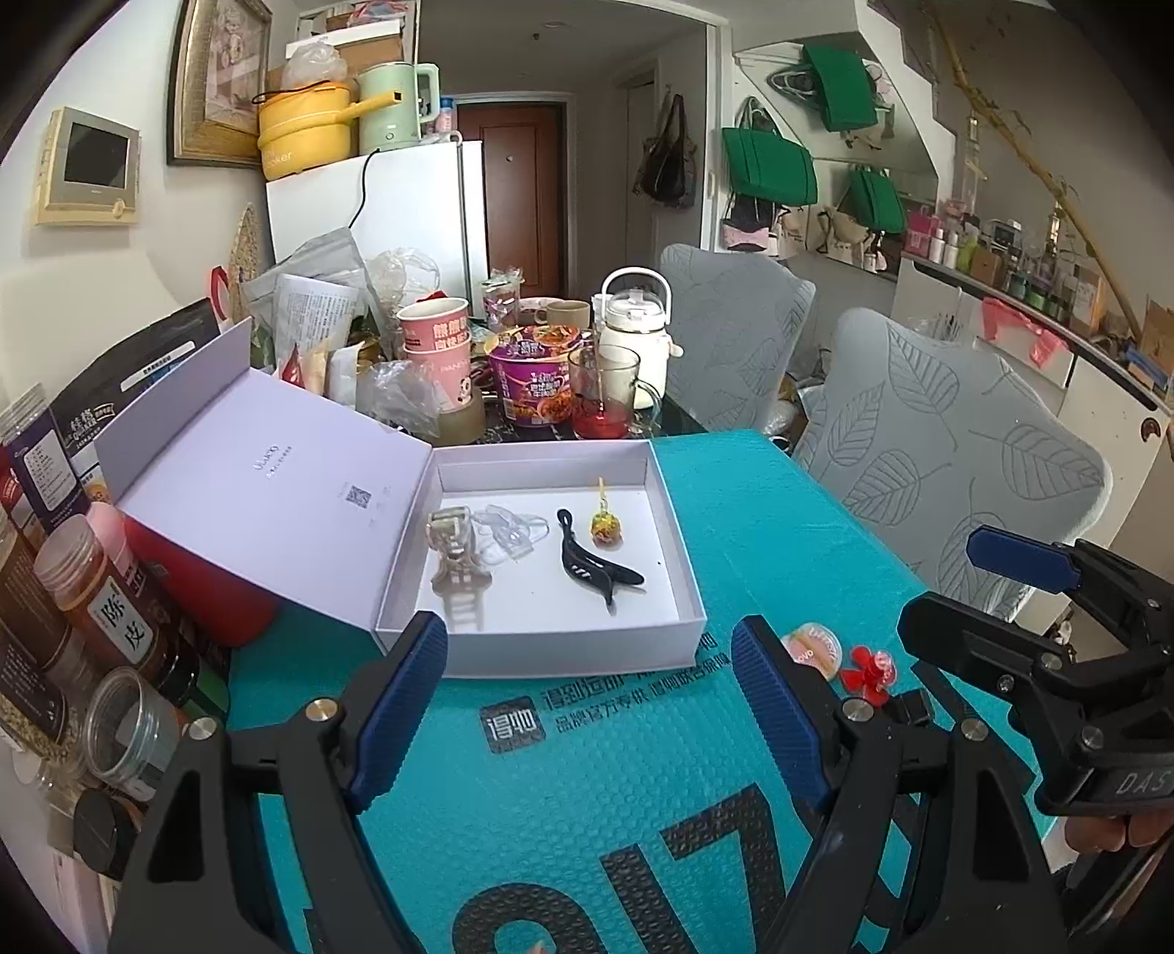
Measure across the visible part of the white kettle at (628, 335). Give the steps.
Actual span ~ 8.9 cm
Endpoints: (600, 341), (665, 328)
Span in the image = sqrt((665 - 600)**2 + (341 - 328)**2) = 66 px
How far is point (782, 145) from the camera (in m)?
1.35
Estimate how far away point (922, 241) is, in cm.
109.7
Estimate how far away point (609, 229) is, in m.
2.95
